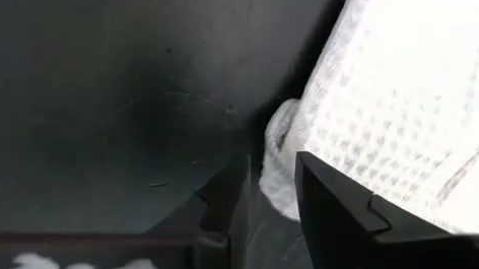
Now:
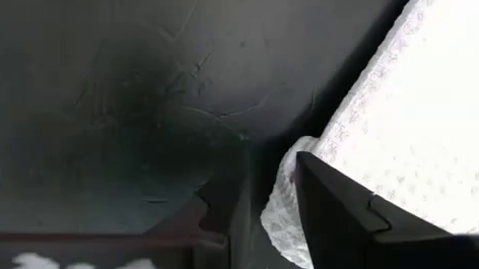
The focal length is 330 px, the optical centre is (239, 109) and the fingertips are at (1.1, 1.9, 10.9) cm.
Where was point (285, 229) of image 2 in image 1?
[282, 189]
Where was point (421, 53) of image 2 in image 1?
[384, 6]
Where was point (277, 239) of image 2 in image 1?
[277, 199]
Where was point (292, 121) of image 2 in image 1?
[274, 88]
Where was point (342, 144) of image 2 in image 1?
[322, 100]
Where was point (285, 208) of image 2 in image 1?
[277, 171]
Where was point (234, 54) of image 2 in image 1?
[207, 33]
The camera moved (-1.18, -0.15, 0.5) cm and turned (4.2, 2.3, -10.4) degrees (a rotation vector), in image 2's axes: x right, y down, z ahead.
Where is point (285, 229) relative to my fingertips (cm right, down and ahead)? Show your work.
Match in image 1: (282, 189)
Lens distortion: small
With the camera's turn undone = (282, 189) rotated by (-4.2, -2.3, 10.4) degrees = (252, 220)
Shift in x = 252 - 285 = -33 px
Pixels from centre = 252 - 239 = 13 px
Depth = (focal length * move right - pixels from centre * move ahead) / shift = (330 * (-1.18) - 13 * 0.5) / (-33) = (-389.4 - 6.5) / (-33) = -395.9 / (-33) = 12.0 cm
Right of the camera = (x - centre x) * depth / focal length = (285 - 239) * 12.0 / 330 = 1.7 cm
Down from the camera = (y - centre y) * depth / focal length = (229 - 109) * 12.0 / 330 = 4.4 cm
Offset = (right, down, depth) - fingertips = (1.7, 4.4, 12.0) - (1.1, 1.9, 10.9) = (0.6, 2.5, 1.1) cm
Would the fingertips close on that exact spot? no
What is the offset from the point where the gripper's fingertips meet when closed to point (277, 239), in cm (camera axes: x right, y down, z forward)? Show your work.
Match in image 1: (277, 199)
Lens distortion: small
With the camera's turn undone = (277, 199) rotated by (-4.2, -2.3, 10.4) degrees = (245, 229)
Shift in x = 245 - 277 = -32 px
Pixels from centre = 245 - 239 = 6 px
Depth = (focal length * move right - pixels from centre * move ahead) / shift = (330 * (-1.18) - 6 * 0.5) / (-32) = (-389.4 - 3) / (-32) = -392.4 / (-32) = 12.3 cm
Right of the camera = (x - centre x) * depth / focal length = (277 - 239) * 12.3 / 330 = 1.4 cm
Down from the camera = (y - centre y) * depth / focal length = (239 - 109) * 12.3 / 330 = 4.8 cm
Offset = (right, down, depth) - fingertips = (1.4, 4.8, 12.3) - (1.1, 1.9, 10.9) = (0.3, 2.9, 1.4) cm
Would the fingertips close on that exact spot? no
